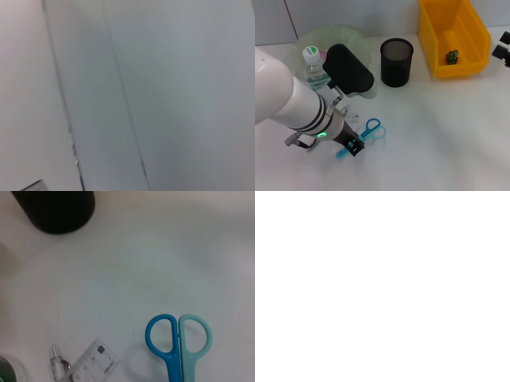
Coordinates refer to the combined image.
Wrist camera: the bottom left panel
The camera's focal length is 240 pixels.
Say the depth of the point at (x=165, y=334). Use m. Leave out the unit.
0.229
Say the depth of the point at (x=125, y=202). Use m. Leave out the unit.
0.277
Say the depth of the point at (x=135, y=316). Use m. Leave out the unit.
0.236
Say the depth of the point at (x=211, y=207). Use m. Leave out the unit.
0.270
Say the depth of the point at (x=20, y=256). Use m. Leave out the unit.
0.263
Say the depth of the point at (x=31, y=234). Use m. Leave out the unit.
0.270
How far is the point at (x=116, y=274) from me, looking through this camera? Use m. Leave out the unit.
0.251
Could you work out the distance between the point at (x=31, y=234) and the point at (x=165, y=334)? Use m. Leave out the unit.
0.180
